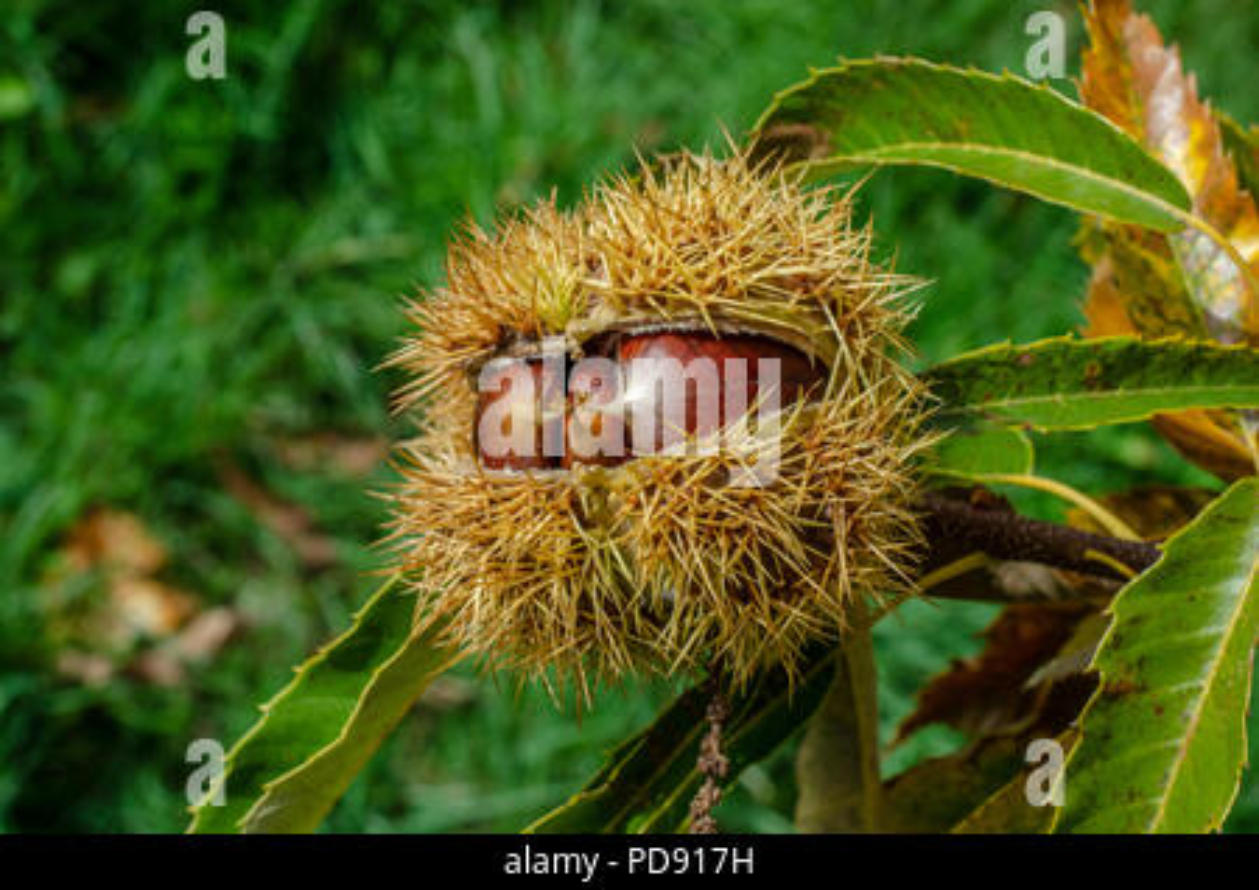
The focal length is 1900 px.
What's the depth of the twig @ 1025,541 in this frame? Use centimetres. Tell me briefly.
28.4 cm from the camera.
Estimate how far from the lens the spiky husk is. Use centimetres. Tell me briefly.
The camera is 25.8 cm from the spiky husk.
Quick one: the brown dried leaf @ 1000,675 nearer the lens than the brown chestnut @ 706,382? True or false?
False
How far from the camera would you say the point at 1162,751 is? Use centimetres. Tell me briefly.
I'd say 25.4 cm.
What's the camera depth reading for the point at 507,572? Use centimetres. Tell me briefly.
The depth is 26.3 cm.
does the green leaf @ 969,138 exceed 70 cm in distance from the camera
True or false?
False
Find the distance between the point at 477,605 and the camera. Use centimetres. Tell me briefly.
The point at 477,605 sits about 26.7 cm away.
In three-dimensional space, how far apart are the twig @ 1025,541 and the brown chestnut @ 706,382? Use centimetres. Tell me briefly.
Somewhere around 5.7 cm.
